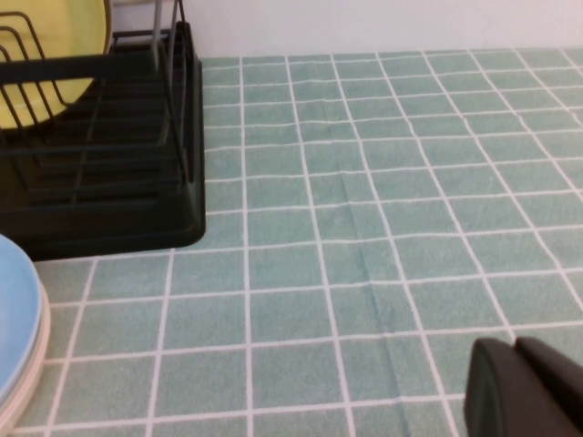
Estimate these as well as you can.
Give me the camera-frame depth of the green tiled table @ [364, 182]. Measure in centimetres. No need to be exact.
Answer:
Approx. 44 cm
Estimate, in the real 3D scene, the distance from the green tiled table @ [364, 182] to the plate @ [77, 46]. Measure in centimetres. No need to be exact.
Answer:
Approx. 26 cm
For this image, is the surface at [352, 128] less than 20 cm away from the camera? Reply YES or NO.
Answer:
NO
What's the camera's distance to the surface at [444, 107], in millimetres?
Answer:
Approx. 521 mm
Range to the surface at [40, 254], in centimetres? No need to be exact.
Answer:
Approx. 37 cm
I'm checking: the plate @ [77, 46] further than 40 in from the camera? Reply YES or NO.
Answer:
NO
